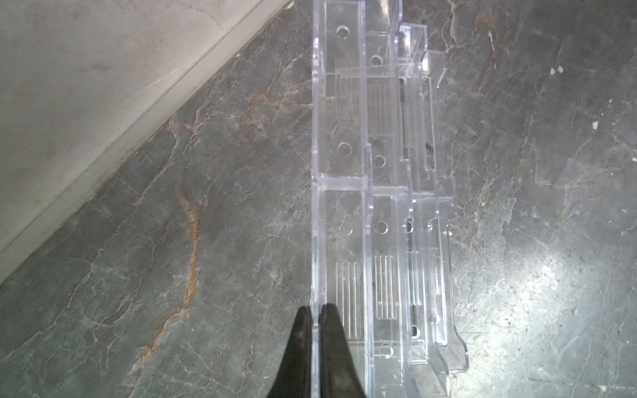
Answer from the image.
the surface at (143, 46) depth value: 0.175 meters
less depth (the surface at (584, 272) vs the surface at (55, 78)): the surface at (55, 78)
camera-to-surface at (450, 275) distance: 0.181 meters
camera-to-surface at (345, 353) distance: 0.072 meters
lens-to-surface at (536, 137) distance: 0.195 meters
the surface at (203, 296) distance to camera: 0.184 meters
